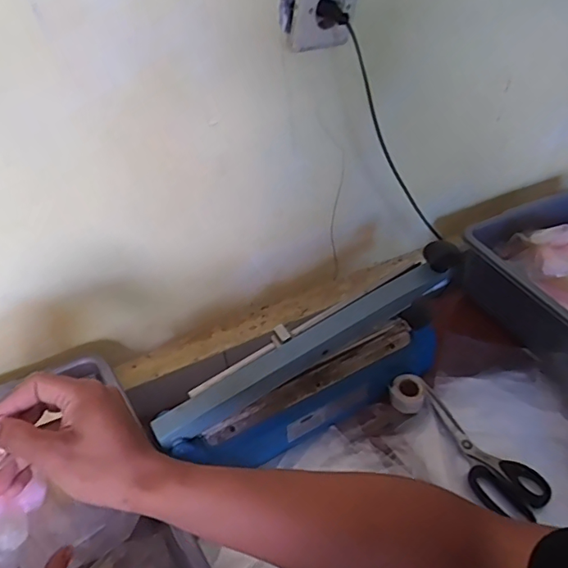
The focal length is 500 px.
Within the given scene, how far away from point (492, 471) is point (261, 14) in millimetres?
574

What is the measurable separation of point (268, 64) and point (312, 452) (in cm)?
46.4

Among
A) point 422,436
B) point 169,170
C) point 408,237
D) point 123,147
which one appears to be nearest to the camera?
point 123,147

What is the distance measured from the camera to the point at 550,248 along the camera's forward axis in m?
0.73

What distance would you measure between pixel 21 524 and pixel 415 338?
0.50 m

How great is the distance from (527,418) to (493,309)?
7.04 inches

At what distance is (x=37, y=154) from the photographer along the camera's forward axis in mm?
465

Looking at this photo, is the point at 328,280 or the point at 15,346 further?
the point at 328,280

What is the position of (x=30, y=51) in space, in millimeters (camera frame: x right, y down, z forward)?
(-212, -195, 419)

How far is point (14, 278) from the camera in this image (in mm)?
532

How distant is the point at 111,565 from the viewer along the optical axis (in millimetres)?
515

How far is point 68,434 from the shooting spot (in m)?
0.35

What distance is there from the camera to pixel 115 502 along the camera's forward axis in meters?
0.35

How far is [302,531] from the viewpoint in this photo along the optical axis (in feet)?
1.20

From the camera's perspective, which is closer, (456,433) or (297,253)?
(456,433)

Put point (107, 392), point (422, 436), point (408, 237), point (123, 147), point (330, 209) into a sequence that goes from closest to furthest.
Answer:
point (107, 392)
point (123, 147)
point (422, 436)
point (330, 209)
point (408, 237)

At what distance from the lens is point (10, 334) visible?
56.9 centimetres

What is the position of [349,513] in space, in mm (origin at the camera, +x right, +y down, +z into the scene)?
(48, 167, 359)

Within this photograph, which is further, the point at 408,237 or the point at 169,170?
the point at 408,237

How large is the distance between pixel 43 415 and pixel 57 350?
9.32 inches

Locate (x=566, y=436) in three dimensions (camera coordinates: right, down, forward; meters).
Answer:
(0.360, 0.195, 0.633)

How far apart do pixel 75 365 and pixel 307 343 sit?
0.894 ft

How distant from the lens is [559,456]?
61.6 centimetres
